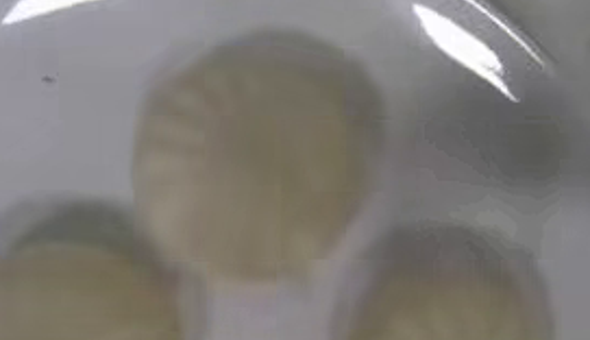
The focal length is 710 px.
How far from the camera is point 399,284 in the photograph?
260mm

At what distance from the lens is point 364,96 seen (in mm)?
261

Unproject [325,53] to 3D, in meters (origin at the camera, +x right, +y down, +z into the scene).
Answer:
(0.012, -0.041, 0.262)

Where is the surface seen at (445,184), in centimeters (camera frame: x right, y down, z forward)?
(5.6, 0.5, 25.9)

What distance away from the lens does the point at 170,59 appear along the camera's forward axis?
10.54 inches

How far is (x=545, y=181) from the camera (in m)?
0.256

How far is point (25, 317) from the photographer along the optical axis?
0.871 ft

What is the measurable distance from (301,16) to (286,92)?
1.07 inches

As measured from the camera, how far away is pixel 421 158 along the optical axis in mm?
260

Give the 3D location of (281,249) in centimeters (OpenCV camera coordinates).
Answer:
(-0.4, 2.9, 26.4)

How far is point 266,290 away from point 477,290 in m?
0.078

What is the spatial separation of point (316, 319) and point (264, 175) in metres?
0.056

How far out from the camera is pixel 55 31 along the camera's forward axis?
268 mm

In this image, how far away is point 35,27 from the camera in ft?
0.879

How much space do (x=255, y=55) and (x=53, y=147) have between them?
7.7 cm

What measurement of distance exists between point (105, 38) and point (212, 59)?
0.119ft

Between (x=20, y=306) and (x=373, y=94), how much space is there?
144mm

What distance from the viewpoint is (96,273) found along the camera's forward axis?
26.6 centimetres
